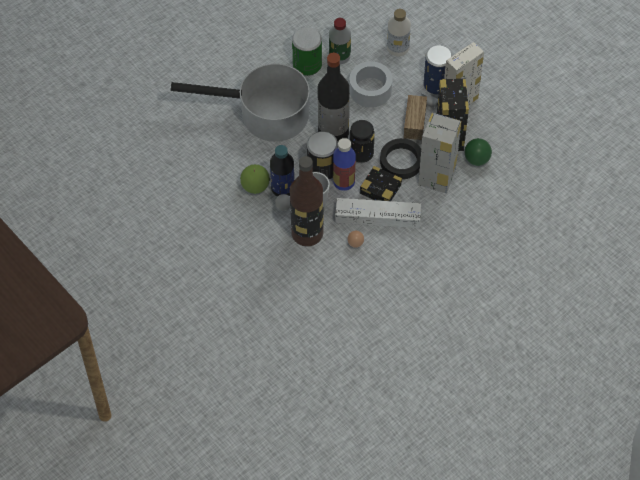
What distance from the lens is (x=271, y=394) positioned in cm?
370.1

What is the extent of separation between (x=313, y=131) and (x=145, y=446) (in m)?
0.919

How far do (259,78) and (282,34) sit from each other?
195 millimetres

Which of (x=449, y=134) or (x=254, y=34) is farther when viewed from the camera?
(x=254, y=34)

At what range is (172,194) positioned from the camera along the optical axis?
3.979 m

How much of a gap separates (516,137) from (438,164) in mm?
279

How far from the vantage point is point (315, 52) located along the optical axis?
4.085m

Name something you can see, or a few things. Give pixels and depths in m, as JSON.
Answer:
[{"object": "bottle", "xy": [398, 33], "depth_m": 4.111}, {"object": "jar", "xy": [362, 140], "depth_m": 3.939}]

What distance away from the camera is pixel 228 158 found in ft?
13.228

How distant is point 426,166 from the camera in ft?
12.821

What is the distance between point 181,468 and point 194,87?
95.2cm

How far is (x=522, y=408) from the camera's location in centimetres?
367.9

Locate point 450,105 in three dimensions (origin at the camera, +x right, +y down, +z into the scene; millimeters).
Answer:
(307, -317, 3896)

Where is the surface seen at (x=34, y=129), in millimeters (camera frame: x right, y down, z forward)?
(-704, -273, 4080)

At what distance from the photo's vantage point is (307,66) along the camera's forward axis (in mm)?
4123

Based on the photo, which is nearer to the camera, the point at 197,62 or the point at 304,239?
the point at 304,239

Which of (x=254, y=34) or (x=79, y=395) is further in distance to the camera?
(x=254, y=34)

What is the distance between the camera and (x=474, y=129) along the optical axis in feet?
13.359
